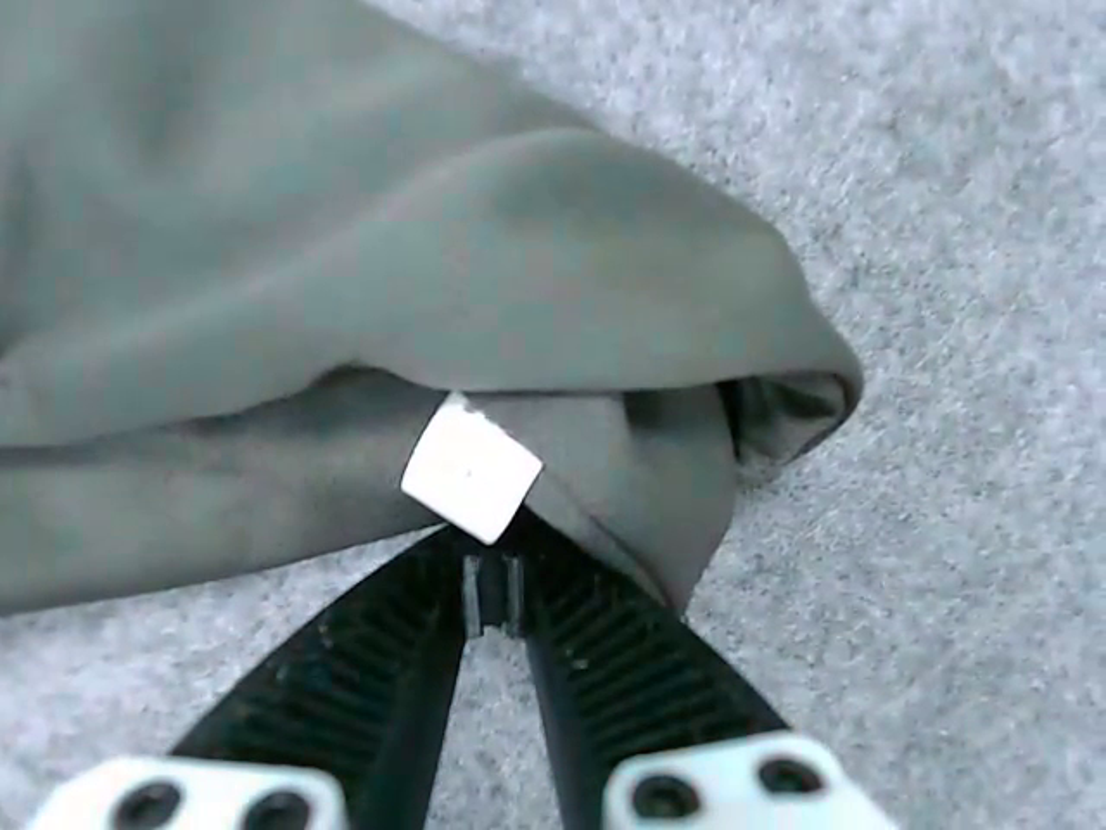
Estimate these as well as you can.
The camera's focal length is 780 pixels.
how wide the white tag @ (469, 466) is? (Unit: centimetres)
2.1 cm

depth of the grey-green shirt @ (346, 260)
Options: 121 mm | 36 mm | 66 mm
121 mm

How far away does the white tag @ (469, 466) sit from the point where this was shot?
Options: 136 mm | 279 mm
136 mm

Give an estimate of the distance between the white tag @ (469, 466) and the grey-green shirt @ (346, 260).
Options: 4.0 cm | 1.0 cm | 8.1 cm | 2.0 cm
4.0 cm

